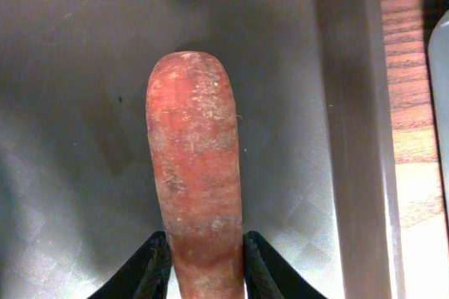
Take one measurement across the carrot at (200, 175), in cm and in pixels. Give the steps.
Actual size ≈ 2.6 cm
Edge pixels: (154, 179), (239, 173)
Size in pixels = √((239 − 154)² + (179 − 173)²) = 85 px
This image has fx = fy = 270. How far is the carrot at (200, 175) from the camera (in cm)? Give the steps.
Distance from the camera = focal length × actual size ÷ size in pixels = 270 × 2.6 ÷ 85 = 8.3 cm
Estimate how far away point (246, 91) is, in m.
0.101
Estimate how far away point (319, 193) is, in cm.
10.5
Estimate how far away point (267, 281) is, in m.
0.063
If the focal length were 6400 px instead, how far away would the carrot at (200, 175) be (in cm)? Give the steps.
Distance from the camera = focal length × actual size ÷ size in pixels = 6400 × 2.6 ÷ 85 = 195.8 cm
